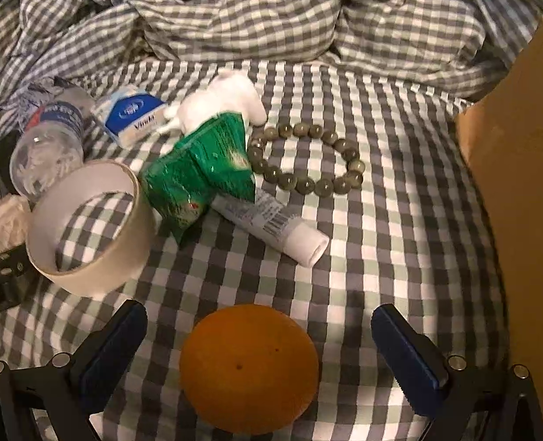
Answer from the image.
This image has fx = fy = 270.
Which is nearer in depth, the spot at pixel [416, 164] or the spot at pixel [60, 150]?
spot at pixel [60, 150]
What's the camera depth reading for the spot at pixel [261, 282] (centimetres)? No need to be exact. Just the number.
14
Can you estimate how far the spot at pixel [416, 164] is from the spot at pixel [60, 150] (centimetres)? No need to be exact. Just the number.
27
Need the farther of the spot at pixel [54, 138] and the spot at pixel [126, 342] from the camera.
spot at pixel [54, 138]
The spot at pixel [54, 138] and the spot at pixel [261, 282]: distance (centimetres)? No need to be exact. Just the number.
18
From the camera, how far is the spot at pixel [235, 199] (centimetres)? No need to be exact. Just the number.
15
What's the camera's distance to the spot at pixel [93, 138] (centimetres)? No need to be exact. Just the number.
21
